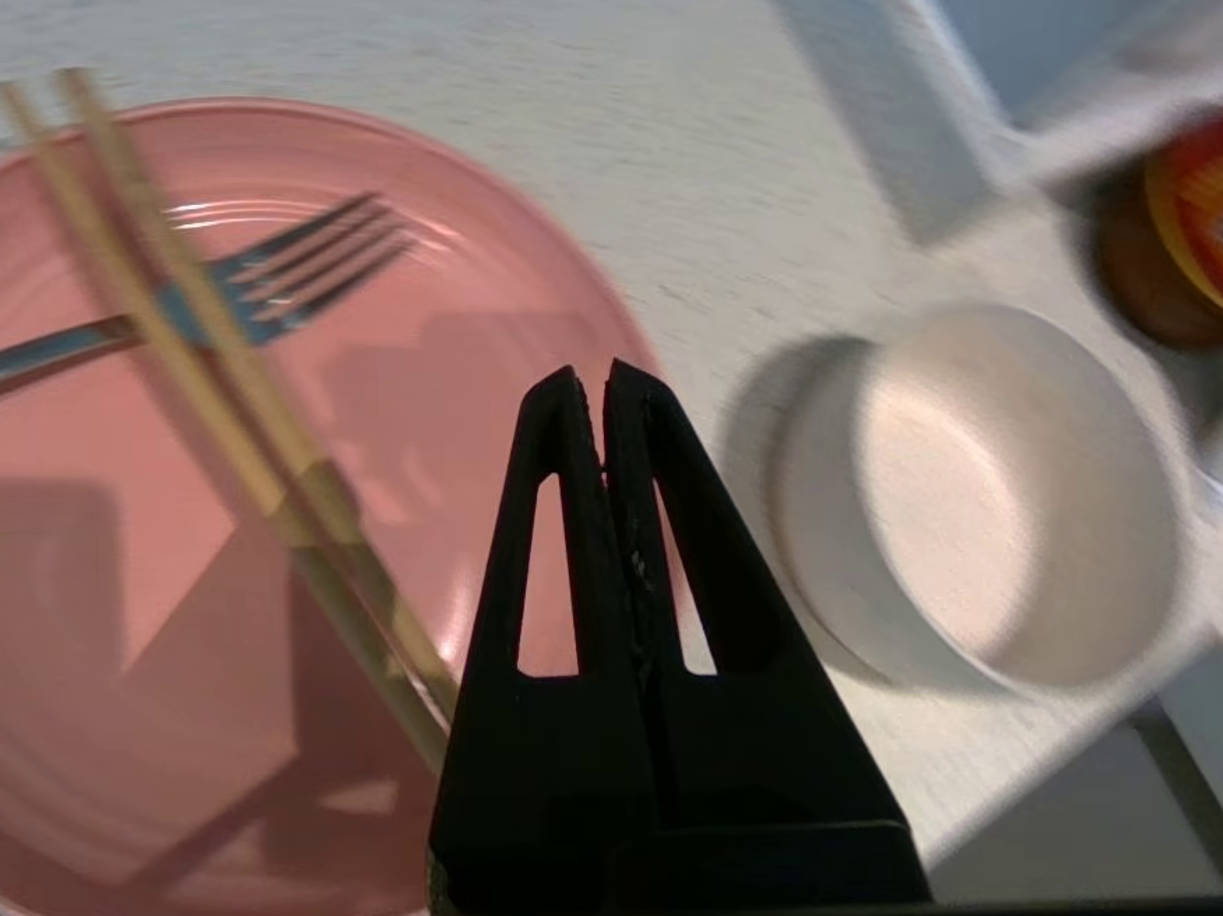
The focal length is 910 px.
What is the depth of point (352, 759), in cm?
22.4
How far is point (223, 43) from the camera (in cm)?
28.7
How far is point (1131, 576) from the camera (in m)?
0.267
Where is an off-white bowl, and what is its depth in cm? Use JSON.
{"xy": [971, 488], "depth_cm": 30.2}
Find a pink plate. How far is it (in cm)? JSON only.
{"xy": [96, 715], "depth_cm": 21.0}
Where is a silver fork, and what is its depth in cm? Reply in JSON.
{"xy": [301, 269], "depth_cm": 26.2}
